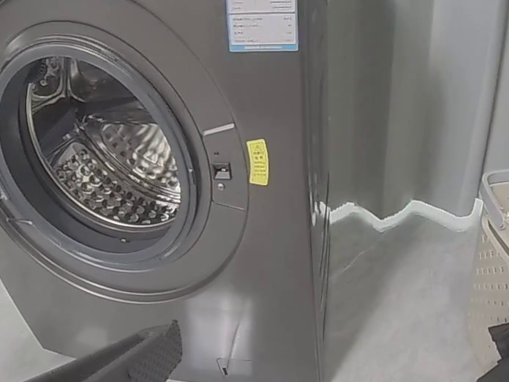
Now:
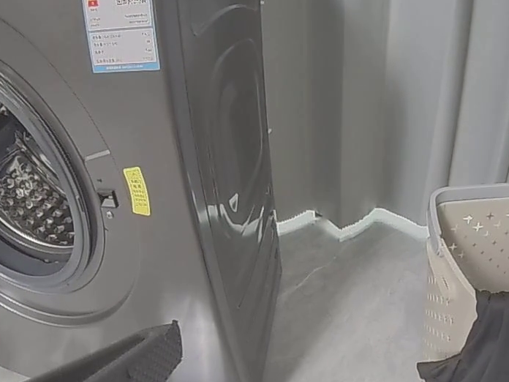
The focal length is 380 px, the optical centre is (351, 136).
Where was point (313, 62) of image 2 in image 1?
[362, 57]
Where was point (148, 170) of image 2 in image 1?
[273, 143]
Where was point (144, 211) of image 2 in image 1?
[261, 181]
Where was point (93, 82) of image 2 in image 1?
[228, 59]
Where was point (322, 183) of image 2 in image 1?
[366, 174]
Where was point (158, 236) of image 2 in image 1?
[269, 206]
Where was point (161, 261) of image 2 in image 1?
[268, 230]
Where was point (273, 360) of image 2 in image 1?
[332, 336]
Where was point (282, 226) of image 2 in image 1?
[332, 214]
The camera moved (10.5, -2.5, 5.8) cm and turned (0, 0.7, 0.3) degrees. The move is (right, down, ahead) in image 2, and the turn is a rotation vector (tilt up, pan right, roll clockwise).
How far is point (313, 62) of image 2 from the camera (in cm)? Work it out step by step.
In image 1: (362, 57)
Lens distortion: small
With the camera's turn undone = (362, 57) rotated by (0, -0.7, -0.3) degrees = (357, 57)
Parallax in x = 357 - 313 = 44 px
Pixels from centre = 357 - 351 = 6 px
Depth = (focal length * move right - pixels from centre * move ahead) / parallax = (380 * 10.5 - 6 * 5.8) / 44 = (3990 - 34.8) / 44 = 3955.2 / 44 = 89.9 cm
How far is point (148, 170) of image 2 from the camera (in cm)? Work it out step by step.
In image 1: (273, 143)
Lens distortion: too large to triangulate
Estimated depth: about 33.5 cm
